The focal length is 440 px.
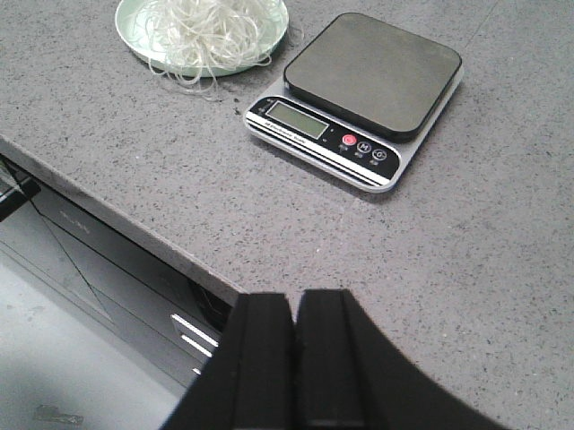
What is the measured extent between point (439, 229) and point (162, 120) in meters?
0.265

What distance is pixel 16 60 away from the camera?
450 mm

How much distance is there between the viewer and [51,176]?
0.384 m

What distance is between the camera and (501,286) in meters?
0.334

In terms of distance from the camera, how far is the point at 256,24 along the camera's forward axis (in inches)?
17.42

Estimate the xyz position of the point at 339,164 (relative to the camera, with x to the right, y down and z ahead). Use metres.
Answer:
(0.046, -0.034, 0.366)

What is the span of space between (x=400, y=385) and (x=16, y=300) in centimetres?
136.3

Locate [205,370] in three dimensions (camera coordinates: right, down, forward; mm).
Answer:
(-14, 30, 79)

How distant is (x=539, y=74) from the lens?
19.28 inches

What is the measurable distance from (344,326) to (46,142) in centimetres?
37.5

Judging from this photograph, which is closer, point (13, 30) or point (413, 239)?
point (413, 239)

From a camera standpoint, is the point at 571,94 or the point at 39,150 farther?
the point at 571,94

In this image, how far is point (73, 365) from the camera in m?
1.103

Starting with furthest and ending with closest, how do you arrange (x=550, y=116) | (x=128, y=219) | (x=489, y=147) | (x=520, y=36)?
1. (x=520, y=36)
2. (x=550, y=116)
3. (x=489, y=147)
4. (x=128, y=219)

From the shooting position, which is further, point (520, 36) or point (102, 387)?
point (102, 387)

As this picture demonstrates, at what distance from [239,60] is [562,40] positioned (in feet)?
1.296

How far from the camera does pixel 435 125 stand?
0.431m

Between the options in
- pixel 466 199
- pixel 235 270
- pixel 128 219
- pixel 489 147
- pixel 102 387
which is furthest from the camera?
pixel 102 387

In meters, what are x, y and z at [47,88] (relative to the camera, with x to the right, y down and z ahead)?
(-0.227, -0.112, 0.428)

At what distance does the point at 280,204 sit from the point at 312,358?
282 millimetres

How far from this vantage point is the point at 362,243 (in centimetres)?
34.8

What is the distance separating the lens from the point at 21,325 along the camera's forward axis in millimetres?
1157

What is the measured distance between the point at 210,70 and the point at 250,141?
0.288 feet
